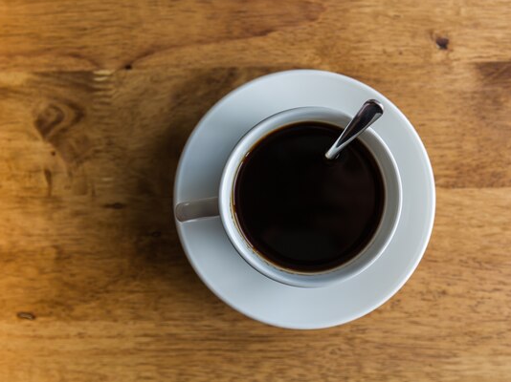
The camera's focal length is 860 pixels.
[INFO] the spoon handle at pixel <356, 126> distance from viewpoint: 0.43 m
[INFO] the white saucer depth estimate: 0.48 m
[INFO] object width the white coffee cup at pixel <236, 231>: 0.09 m
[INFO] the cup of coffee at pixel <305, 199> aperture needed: 0.10 m
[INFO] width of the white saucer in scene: 0.14 m
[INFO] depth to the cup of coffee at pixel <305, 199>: 0.46 m
